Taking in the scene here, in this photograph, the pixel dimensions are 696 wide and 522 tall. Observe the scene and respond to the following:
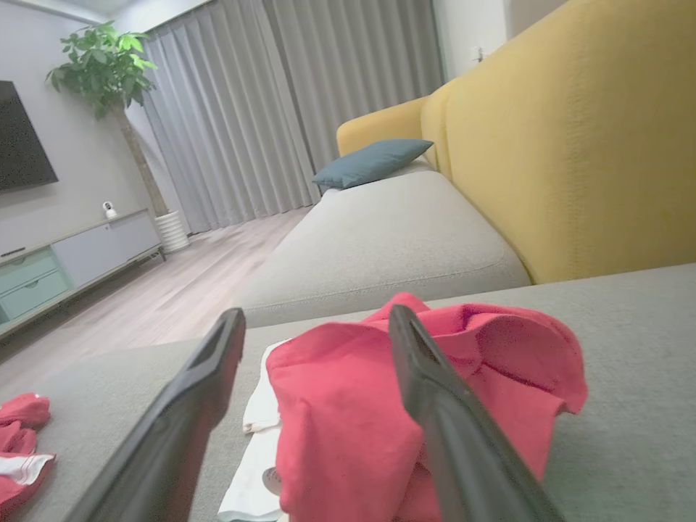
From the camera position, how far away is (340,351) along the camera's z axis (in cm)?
20.2

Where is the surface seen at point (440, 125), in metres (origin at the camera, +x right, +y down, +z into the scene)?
(0.386, -0.572, 1.601)

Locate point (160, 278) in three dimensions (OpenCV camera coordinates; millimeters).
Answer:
(-1377, 127, 2498)

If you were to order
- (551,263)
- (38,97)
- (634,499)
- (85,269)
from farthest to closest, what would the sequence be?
(38,97) > (85,269) > (551,263) > (634,499)

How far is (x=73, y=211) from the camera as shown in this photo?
2.636 m

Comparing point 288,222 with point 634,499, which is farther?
point 288,222

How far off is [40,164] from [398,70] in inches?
118.94

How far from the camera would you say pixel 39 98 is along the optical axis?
2.537 m

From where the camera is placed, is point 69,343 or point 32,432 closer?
point 32,432

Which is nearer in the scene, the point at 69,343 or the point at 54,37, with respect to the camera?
the point at 69,343

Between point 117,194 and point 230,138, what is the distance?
50.15 inches

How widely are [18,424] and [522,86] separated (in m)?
0.766

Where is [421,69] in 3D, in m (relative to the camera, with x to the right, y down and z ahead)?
(0.647, -1.703, 3.392)

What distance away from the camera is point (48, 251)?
6.635 feet

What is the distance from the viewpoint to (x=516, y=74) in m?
0.593

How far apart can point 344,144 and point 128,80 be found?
6.247ft

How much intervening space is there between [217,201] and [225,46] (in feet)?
4.975

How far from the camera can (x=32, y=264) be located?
191.3 centimetres

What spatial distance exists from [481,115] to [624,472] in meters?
0.801

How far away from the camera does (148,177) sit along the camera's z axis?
3.260 m

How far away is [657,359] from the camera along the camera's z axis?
25.5 centimetres

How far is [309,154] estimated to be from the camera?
373.5 cm

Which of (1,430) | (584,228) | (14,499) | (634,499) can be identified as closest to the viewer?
(634,499)
